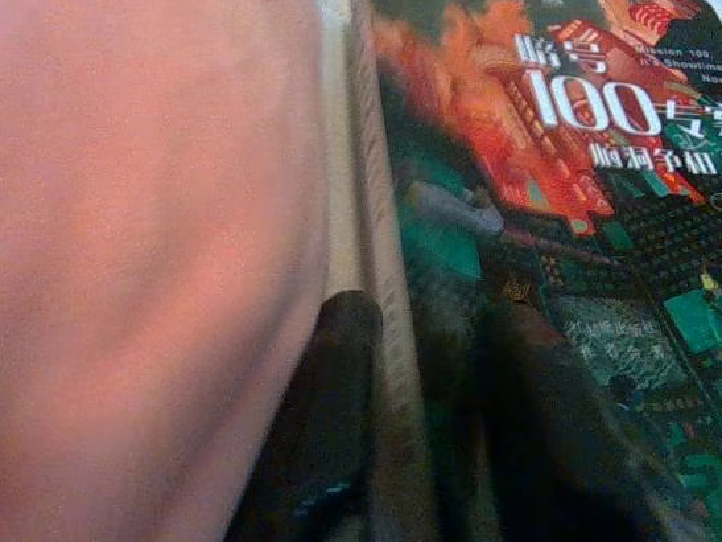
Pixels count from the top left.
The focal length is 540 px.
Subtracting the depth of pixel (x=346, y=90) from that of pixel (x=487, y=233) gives -2.9 centimeters.
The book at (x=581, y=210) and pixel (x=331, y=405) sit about 8.3 centimeters from each other.
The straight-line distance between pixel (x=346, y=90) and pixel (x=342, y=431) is 10.4 centimeters.
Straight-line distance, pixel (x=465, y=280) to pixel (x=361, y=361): 4.2 centimeters.
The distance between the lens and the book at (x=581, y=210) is 12.2 centimeters.
